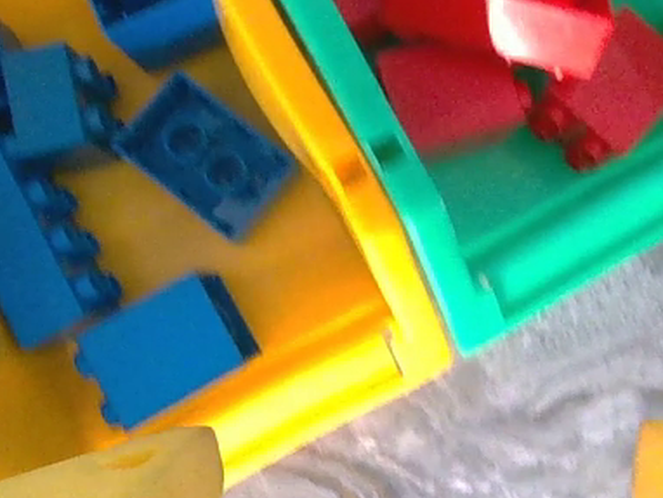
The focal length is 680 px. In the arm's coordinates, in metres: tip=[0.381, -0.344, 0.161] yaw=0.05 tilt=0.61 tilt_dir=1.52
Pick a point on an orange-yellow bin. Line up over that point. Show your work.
Orange-yellow bin: pixel (304, 387)
Going straight down, the gripper lands at: (399, 384)
Offset right in the image: about -0.026 m
Offset up in the image: about 0.000 m
Image right, in the arm's axes = (cos(yaw), sin(yaw)) = (cos(0.05), sin(0.05)) = (0.999, 0.050)
Image up, in the arm's axes = (-sin(yaw), cos(yaw)) = (-0.050, 0.999)
Move = offset right * image right + offset up * image up = -0.026 * (0.999, 0.050) + 0.000 * (-0.050, 0.999) = (-0.026, -0.001) m
New position = tip + move = (0.381, -0.344) + (-0.026, -0.001) = (0.355, -0.345) m
Length of the move = sqrt((-0.026)^2 + (-0.001)^2) = 0.026 m
Lined up before the move (within 0.02 m)? 0.026 >= 0.02, so no
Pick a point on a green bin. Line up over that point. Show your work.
Green bin: pixel (632, 224)
Going straight down, the gripper lands at: (399, 384)
Offset right in the image: about 0.069 m
Offset up in the image: about 0.047 m
Image right, in the arm's axes = (cos(yaw), sin(yaw)) = (cos(0.05), sin(0.05)) = (0.999, 0.050)
Image up, in the arm's axes = (-sin(yaw), cos(yaw)) = (-0.050, 0.999)
Move = offset right * image right + offset up * image up = 0.069 * (0.999, 0.050) + 0.047 * (-0.050, 0.999) = (0.067, 0.050) m
New position = tip + move = (0.381, -0.344) + (0.067, 0.050) = (0.448, -0.294) m
Length of the move = sqrt(0.067^2 + 0.050^2) = 0.084 m
Lined up before the move (within 0.02 m)? 0.084 >= 0.02, so no
